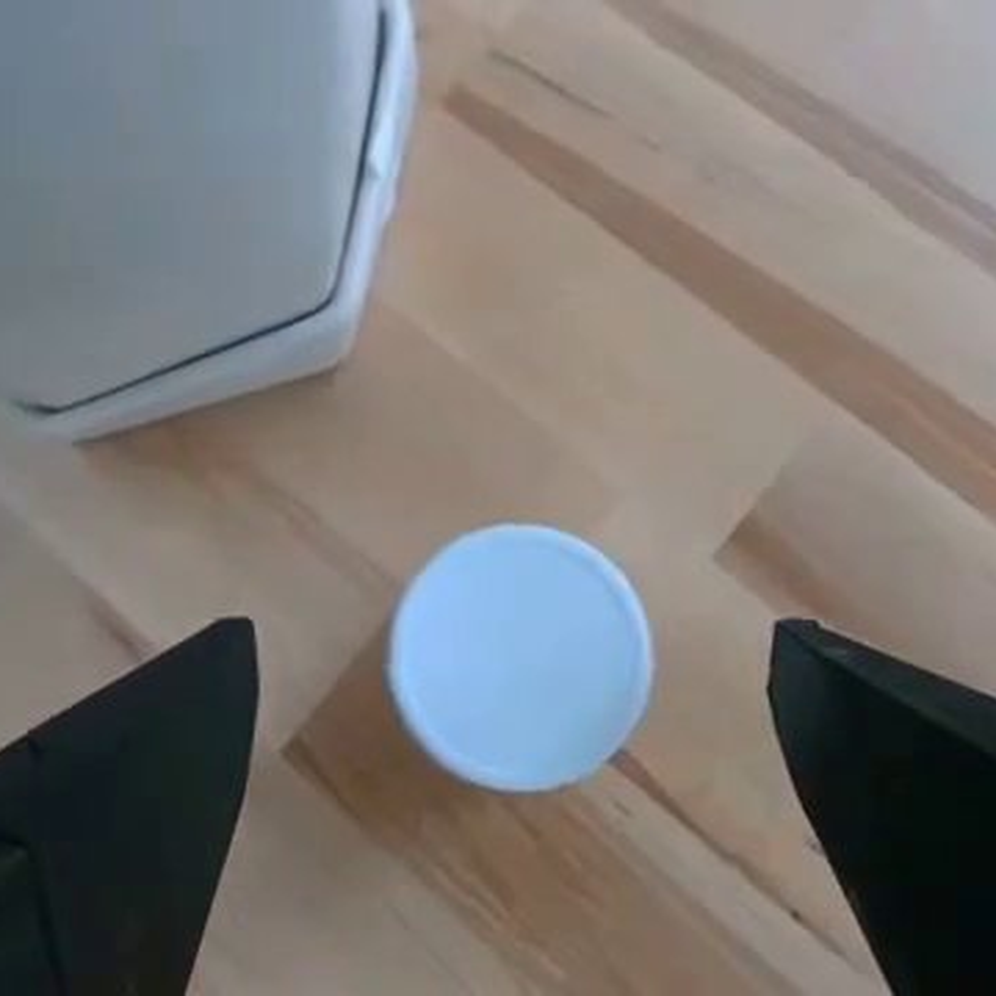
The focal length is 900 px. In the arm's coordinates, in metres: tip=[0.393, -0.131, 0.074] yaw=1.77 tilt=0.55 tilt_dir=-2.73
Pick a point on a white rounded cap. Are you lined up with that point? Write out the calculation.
White rounded cap: pixel (521, 646)
Spot straight below the gripper: (534, 653)
Error right in the picture ≈ -0.002 m
Error up in the picture ≈ 0.000 m
Picture right, in the arm's axes = (cos(yaw), sin(yaw)) = (cos(1.77), sin(1.77)) = (-0.198, 0.980)
Picture up, in the arm's axes = (-sin(yaw), cos(yaw)) = (-0.980, -0.198)
Move = error right × picture right + error up × picture up = -0.002 × (-0.198, 0.980) + 0.000 × (-0.980, -0.198) = (0.000, -0.002) m
Goal = tip + move = (0.393, -0.131) + (0.000, -0.002) = (0.393, -0.133) m
Distance to move = √(0.000² + (-0.002)²) = 0.002 m
Lined up (within 0.02 m)? 0.002 < 0.02, so yes
